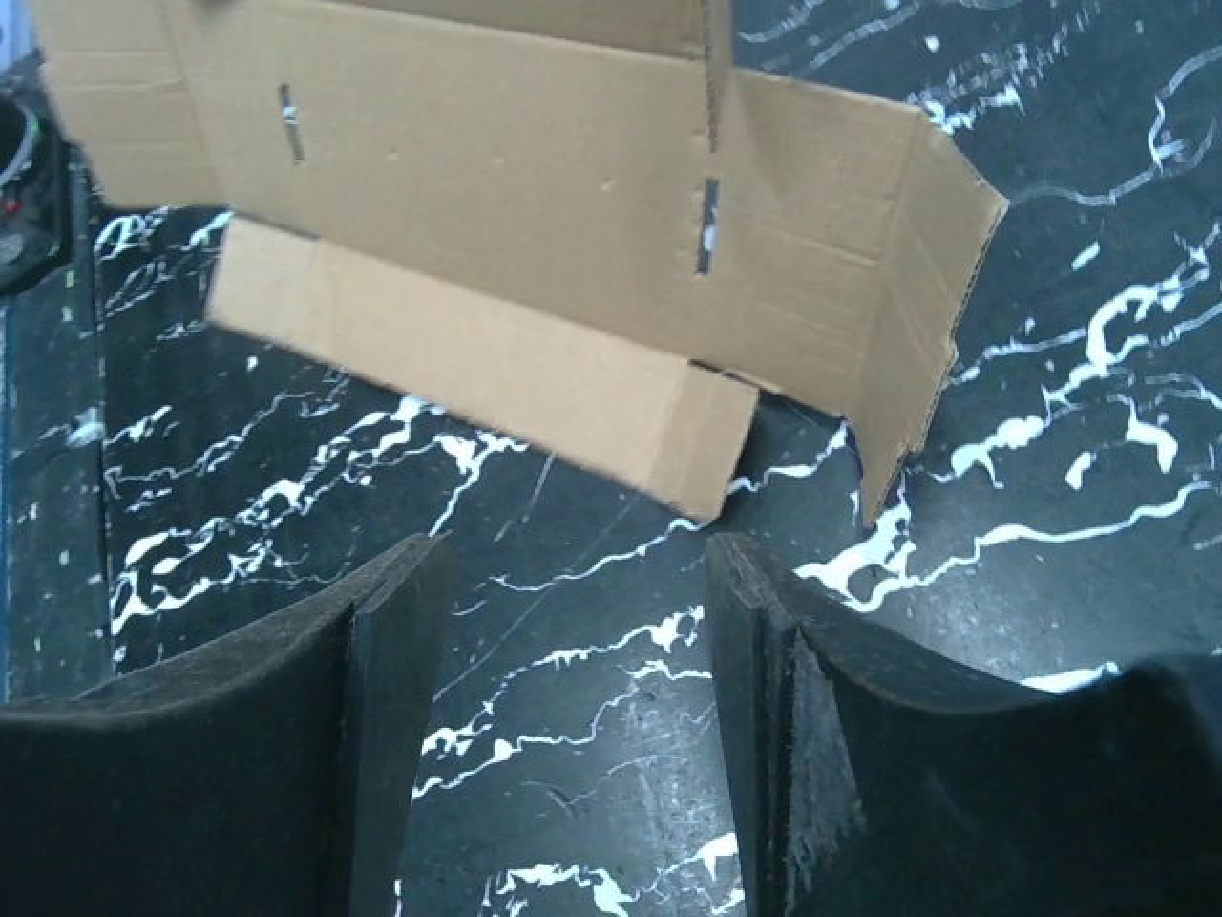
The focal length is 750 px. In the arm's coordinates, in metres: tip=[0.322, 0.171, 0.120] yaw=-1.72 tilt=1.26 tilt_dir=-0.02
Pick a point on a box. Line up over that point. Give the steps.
Box: at (482, 191)
Going straight down, the gripper lands at: (698, 624)
Offset right in the image ≈ -0.052 m
Offset up in the image ≈ 0.137 m
Image right, in the arm's axes = (cos(yaw), sin(yaw)) = (cos(-1.72), sin(-1.72)) = (-0.149, -0.989)
Image up, in the arm's axes = (-sin(yaw), cos(yaw)) = (0.989, -0.149)
Move = offset right · image right + offset up · image up = -0.052 · (-0.149, -0.989) + 0.137 · (0.989, -0.149) = (0.143, 0.031) m
Target = tip + move = (0.322, 0.171) + (0.143, 0.031) = (0.465, 0.202) m
Length of the move = √(0.143² + 0.031²) = 0.146 m
Lined up before moving (within 0.02 m)? 0.146 ≥ 0.02, so no
